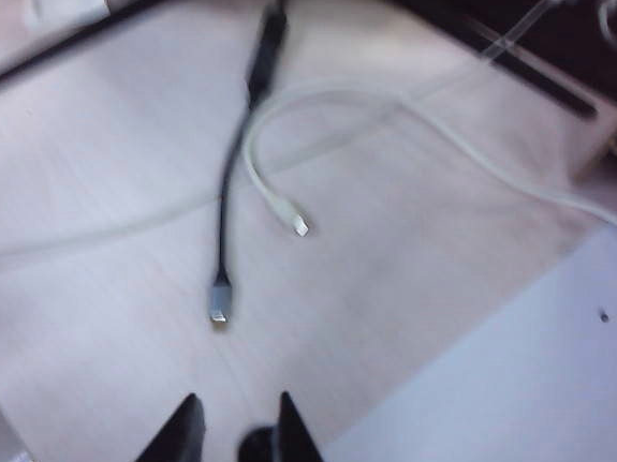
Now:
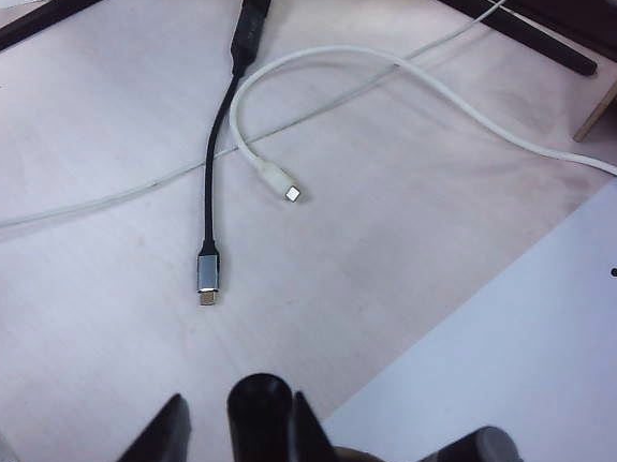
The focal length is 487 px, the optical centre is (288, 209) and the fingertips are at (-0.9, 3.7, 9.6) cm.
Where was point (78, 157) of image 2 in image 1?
[102, 183]
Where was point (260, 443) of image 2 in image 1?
out of view
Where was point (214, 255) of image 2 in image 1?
[226, 285]
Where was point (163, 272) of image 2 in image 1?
[177, 298]
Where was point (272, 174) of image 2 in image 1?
[282, 208]
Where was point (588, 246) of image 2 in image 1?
[580, 289]
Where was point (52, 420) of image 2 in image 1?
[68, 429]
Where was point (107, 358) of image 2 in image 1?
[122, 376]
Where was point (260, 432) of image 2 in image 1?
out of view
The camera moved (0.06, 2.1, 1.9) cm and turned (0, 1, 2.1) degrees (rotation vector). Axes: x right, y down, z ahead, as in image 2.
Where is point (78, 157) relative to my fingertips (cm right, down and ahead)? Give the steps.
Same point in image 1: (102, 183)
Lens distortion: small
With the camera's turn undone = (102, 183) rotated by (0, -1, -2.1) degrees = (91, 190)
Disparity in y = 190 - 157 = 33 px
Pixels from centre = 190 - 209 = -19 px
Depth = (focal length · move down - pixels from centre · move ahead) / disparity = (487 · 2.1 - (-19) · 1.9) / 33 = (1022.7 - (-36.1)) / 33 = 1058.8 / 33 = 32.1 cm
Right of the camera = (x - centre x) · depth / focal length = (78 - 288) · 32.1 / 487 = -13.8 cm
Down from the camera = (y - centre y) · depth / focal length = (157 - 209) · 32.1 / 487 = -3.4 cm
From the fingertips = (right, down, depth) - fingertips = (-13.8, -3.4, 32.1) - (-0.9, 3.7, 9.6) = (-12.9, -7.1, 22.5) cm
Between the fingers? no
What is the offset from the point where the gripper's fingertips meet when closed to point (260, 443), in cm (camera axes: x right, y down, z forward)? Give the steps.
Same point in image 1: out of view, so can't triangulate
Depth by eye ≈ 10.2 cm
Right of the camera = (x - centre x) · depth / focal length = (260 - 288) · 10.2 / 487 = -0.6 cm
Down from the camera = (y - centre y) · depth / focal length = (443 - 209) · 10.2 / 487 = 4.9 cm
From the fingertips = (right, down, depth) - fingertips = (-0.6, 4.9, 10.2) - (-0.9, 3.7, 9.6) = (0.3, 1.2, 0.6) cm
Between the fingers? maybe
